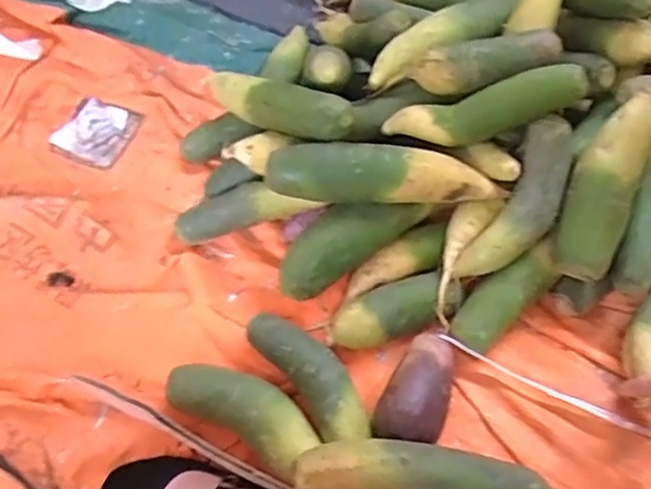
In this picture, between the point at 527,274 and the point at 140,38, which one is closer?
the point at 527,274

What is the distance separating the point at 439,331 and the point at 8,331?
0.531 meters

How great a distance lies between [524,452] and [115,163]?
668 mm

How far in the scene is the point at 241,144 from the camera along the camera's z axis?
0.776 meters

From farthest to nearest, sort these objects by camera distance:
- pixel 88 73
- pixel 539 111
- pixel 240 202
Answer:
1. pixel 88 73
2. pixel 240 202
3. pixel 539 111

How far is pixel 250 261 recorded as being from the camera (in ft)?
2.672

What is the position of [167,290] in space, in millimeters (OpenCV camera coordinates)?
(-198, 58, 794)

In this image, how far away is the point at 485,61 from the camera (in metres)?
0.696

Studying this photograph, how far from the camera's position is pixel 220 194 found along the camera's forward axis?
2.770 feet

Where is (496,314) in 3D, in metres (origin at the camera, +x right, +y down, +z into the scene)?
(0.193, 0.079, 0.716)

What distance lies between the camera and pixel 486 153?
2.361ft

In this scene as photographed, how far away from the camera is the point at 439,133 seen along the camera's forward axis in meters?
0.720

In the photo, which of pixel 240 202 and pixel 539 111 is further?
pixel 240 202

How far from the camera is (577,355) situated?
71.9 centimetres

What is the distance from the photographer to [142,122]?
95.8cm

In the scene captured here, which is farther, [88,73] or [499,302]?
[88,73]

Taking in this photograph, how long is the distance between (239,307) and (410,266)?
214mm

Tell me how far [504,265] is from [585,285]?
0.309 feet

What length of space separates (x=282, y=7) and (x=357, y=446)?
0.771 m

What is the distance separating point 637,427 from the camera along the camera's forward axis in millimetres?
655

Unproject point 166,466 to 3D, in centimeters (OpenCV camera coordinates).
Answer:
(-16.7, 23.4, 66.7)

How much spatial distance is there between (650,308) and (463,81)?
33.5 cm

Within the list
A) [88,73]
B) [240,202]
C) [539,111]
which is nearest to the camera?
[539,111]
